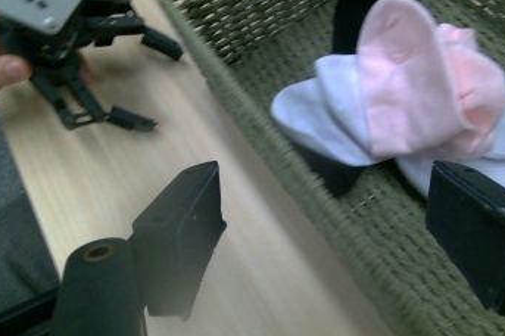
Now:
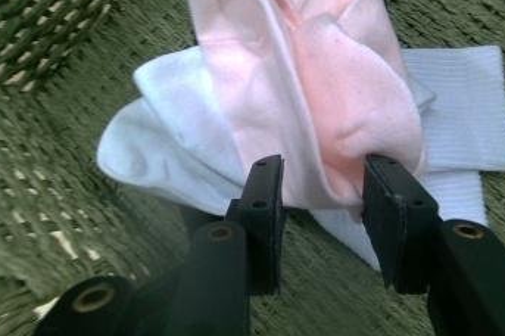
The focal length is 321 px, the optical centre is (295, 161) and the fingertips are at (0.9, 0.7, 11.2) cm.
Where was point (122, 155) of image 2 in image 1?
[284, 113]
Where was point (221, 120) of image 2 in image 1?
[360, 100]
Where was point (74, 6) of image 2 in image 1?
[260, 26]
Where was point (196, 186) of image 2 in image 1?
[327, 143]
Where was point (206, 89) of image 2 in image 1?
[353, 80]
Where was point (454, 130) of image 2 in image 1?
out of view
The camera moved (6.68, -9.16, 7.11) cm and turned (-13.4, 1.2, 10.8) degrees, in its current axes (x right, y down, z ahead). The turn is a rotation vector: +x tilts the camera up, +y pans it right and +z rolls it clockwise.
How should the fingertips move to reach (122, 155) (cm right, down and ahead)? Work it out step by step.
In image 1: (284, 113)
Lens distortion: small
With the camera's turn undone = (284, 113) rotated by (13.4, -1.2, -10.8) degrees = (260, 36)
Shift in x = 260 - 122 = 138 px
Pixels from centre = 260 - 295 = -35 px
Depth = (focal length * move right - pixels from centre * move ahead) / shift = (321 * 6.68 - (-35) * 7.11) / 138 = (2144.28 - (-248.85)) / 138 = 2393.13 / 138 = 17.3 cm
Right of the camera = (x - centre x) * depth / focal length = (122 - 295) * 17.3 / 321 = -9.3 cm
Down from the camera = (y - centre y) * depth / focal length = (155 - 161) * 17.3 / 321 = -0.3 cm
From the fingertips = (right, down, depth) - fingertips = (-9.3, -0.3, 17.3) - (0.9, 0.7, 11.2) = (-10.2, -1.0, 6.1) cm
Between the fingers? no
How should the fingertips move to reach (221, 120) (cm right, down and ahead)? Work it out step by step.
In image 1: (360, 100)
Lens distortion: small
With the camera's turn undone = (360, 100) rotated by (13.4, -1.2, -10.8) degrees = (337, 6)
Shift in x = 337 - 221 = 116 px
Pixels from centre = 337 - 295 = 42 px
Depth = (focal length * move right - pixels from centre * move ahead) / shift = (321 * 6.68 - 42 * 7.11) / 116 = (2144.28 - 298.62) / 116 = 1845.66 / 116 = 15.9 cm
Right of the camera = (x - centre x) * depth / focal length = (221 - 295) * 15.9 / 321 = -3.7 cm
Down from the camera = (y - centre y) * depth / focal length = (120 - 161) * 15.9 / 321 = -2.0 cm
From the fingertips = (right, down, depth) - fingertips = (-3.7, -2.0, 15.9) - (0.9, 0.7, 11.2) = (-4.6, -2.7, 4.7) cm
Between the fingers? no
